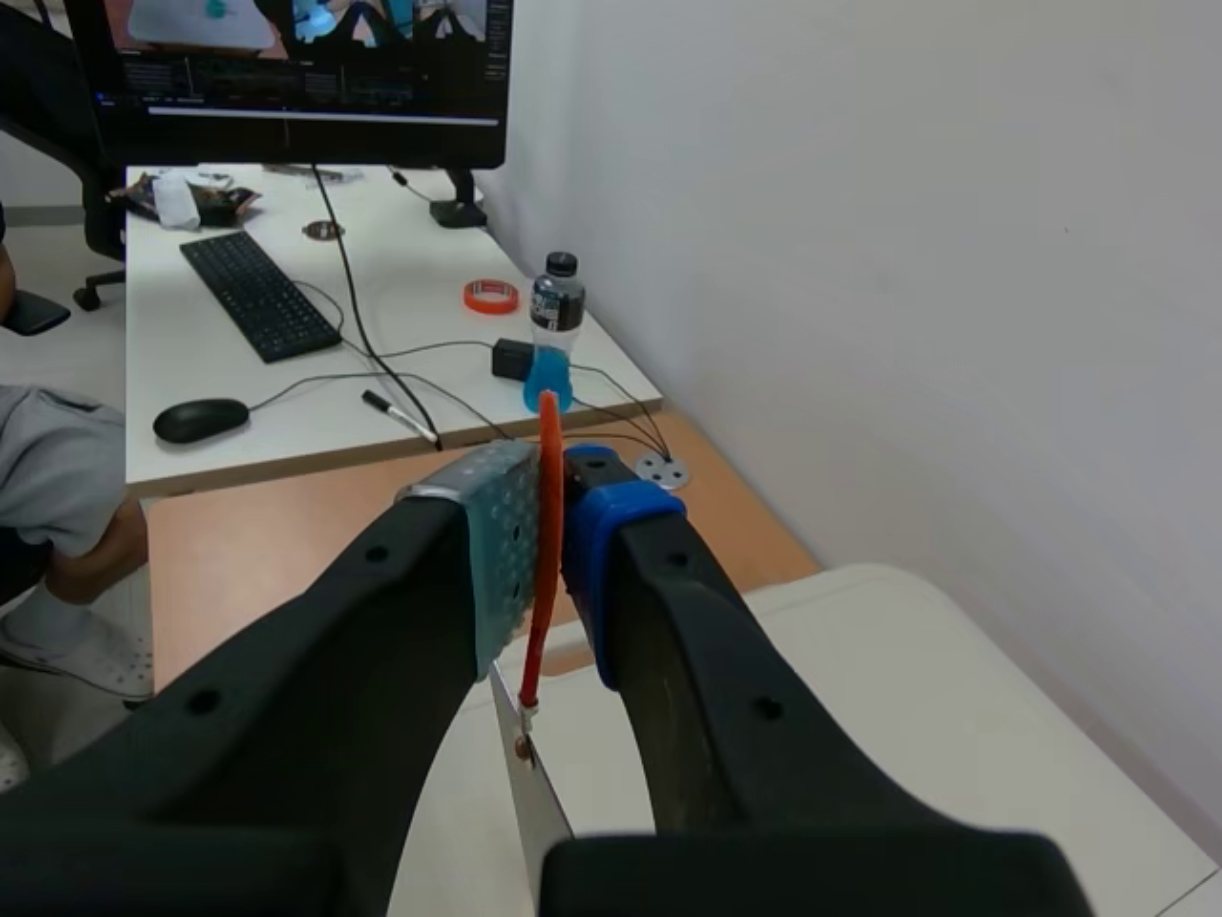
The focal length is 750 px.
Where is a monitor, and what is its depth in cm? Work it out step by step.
Position in the image: (308, 79)
Edge pixels: (84, 86), (508, 86)
Apparent size = 508 - 84 = 424 px
Physical size ~ 61.4 cm
Distance from the camera = focal length * physical size / apparent size = 750 * 61.4 / 424 = 108.6 cm
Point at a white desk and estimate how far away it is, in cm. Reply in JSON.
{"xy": [411, 287], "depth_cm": 128.2}
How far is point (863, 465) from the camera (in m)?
0.822
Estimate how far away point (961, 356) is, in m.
0.687
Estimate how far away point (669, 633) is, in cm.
7.7
